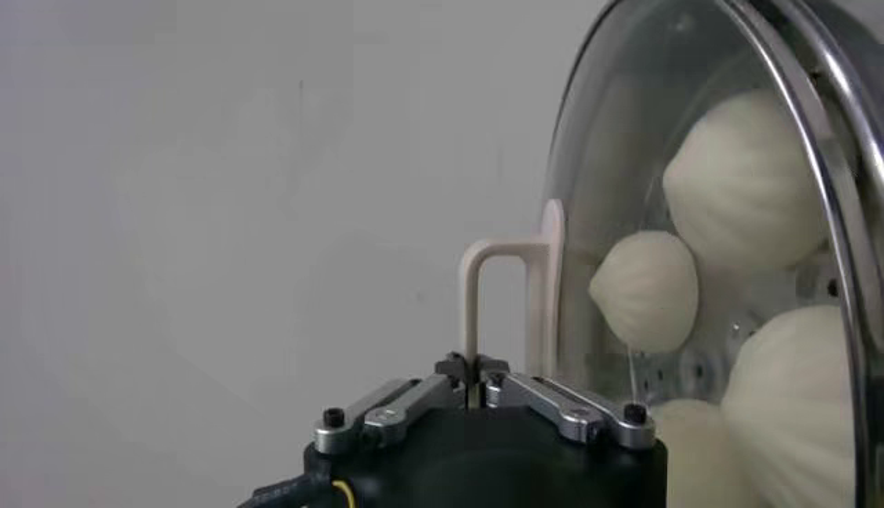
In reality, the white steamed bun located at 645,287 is 2.4 inches wide.
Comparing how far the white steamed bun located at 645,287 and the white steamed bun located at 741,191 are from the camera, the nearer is the white steamed bun located at 741,191.
